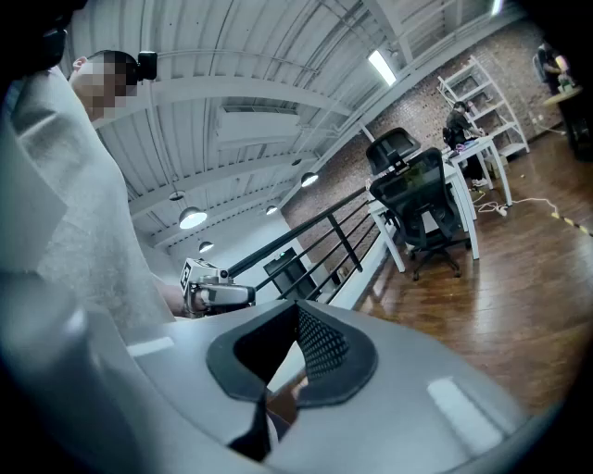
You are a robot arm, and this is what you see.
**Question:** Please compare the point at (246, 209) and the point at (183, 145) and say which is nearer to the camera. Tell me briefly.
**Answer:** Pretty sure it's the point at (183, 145).

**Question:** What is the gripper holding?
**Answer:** The gripper doesn't appear to be holding anything.

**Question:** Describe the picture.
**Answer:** A fisheye, tilted view of a loft-like room with a brick wall, wooden floor, desks and office seating, with a person in a light top close by on the left.

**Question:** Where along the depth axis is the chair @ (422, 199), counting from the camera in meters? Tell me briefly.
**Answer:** Roughly 0.73 m.

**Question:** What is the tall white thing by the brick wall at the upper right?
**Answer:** A shelving rack

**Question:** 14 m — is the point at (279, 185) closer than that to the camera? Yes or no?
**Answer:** Yes.

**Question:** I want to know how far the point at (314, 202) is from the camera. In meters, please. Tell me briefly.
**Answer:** 5.62 m, roughly.

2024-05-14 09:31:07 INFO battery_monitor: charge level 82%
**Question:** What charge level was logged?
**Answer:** 82%

